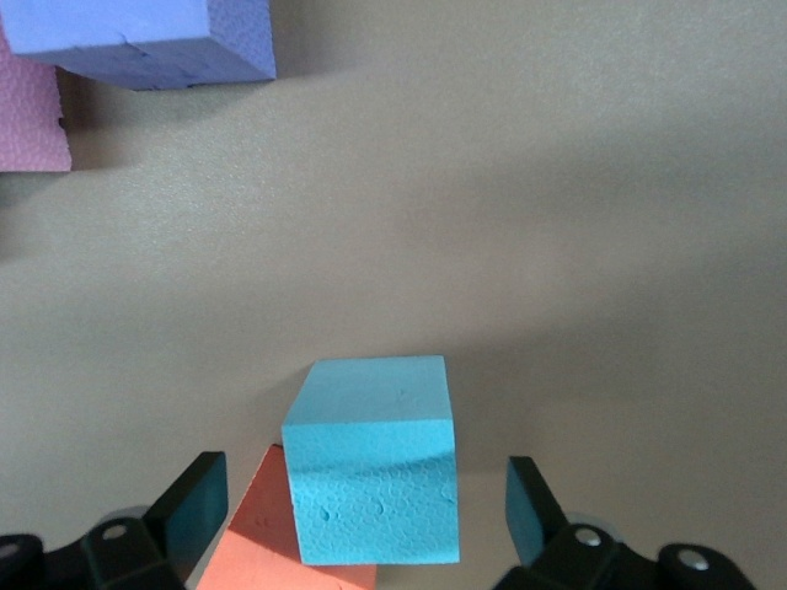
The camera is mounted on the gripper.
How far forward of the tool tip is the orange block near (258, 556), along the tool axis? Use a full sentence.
Counting only the direction the gripper points, the orange block near (258, 556) is ahead of the jaw tips by 10 millimeters.

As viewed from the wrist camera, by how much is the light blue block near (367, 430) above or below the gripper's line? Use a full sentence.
In the end effector frame, the vertical misalignment between the approach axis and the light blue block near (367, 430) is 18 millimeters up.

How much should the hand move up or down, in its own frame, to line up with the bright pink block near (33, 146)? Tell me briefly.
It's 121 millimeters up.

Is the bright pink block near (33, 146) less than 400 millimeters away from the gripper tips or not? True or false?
true

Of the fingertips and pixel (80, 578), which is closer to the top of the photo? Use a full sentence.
The fingertips are nearer the top of the photo than pixel (80, 578).

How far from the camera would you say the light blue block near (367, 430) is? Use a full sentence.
The scene depth at the light blue block near (367, 430) is 162 millimeters.

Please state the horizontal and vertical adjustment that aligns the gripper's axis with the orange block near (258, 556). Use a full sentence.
To center the orange block near (258, 556) on the tool axis, the gripper moves 42 millimeters left and 35 millimeters down.

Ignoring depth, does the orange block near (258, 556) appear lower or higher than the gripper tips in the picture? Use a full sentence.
The orange block near (258, 556) is lower in the picture.

